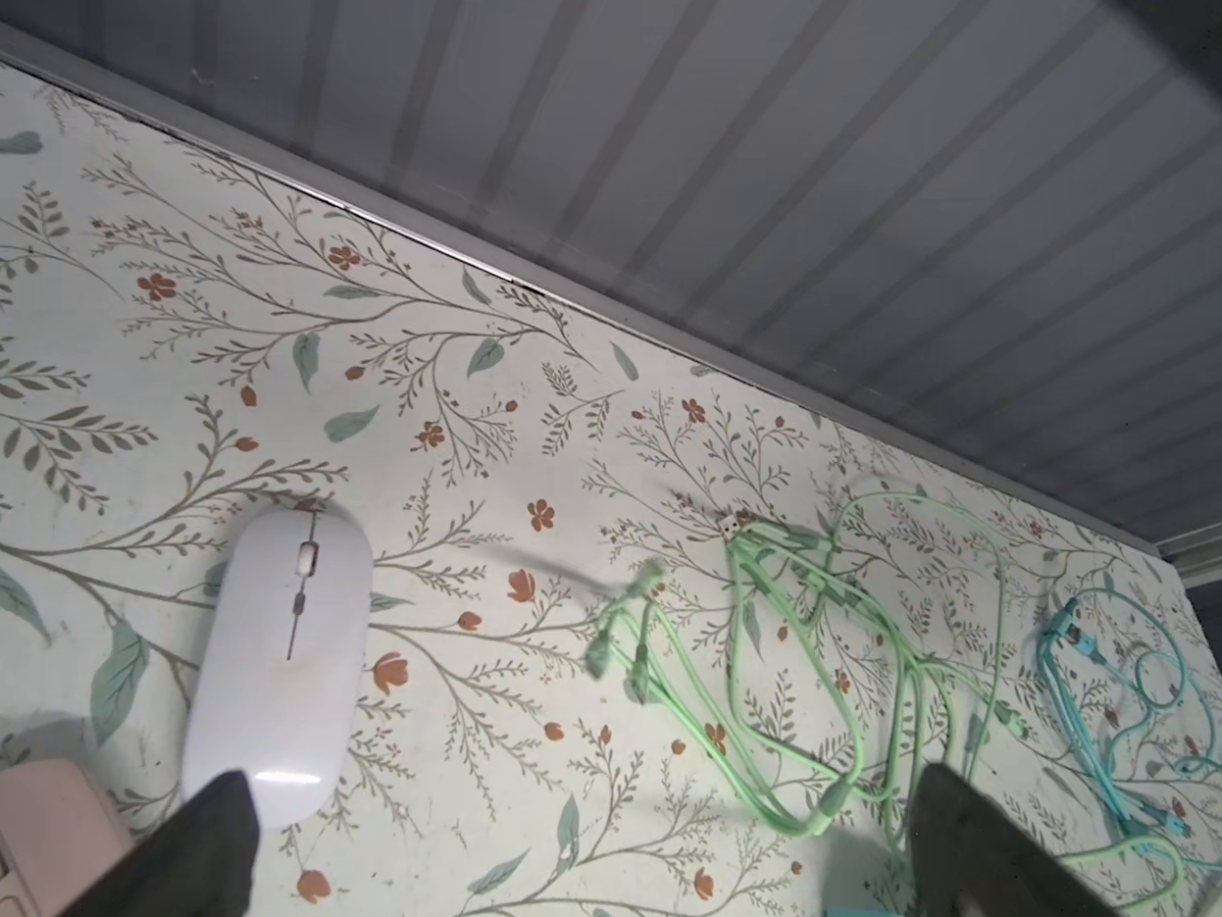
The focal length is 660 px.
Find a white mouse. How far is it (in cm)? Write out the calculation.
Pixel: (278, 663)
Edge pixels: (205, 650), (359, 683)
Size in pixels = √((359 − 205)² + (683 − 650)²) = 157 px
True size ≈ 5.6 cm
Depth = focal length × true size / size in pixels = 660 × 5.6 / 157 = 23.5 cm
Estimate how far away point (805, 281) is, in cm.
46.9
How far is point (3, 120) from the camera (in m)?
0.313
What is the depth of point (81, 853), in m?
0.193
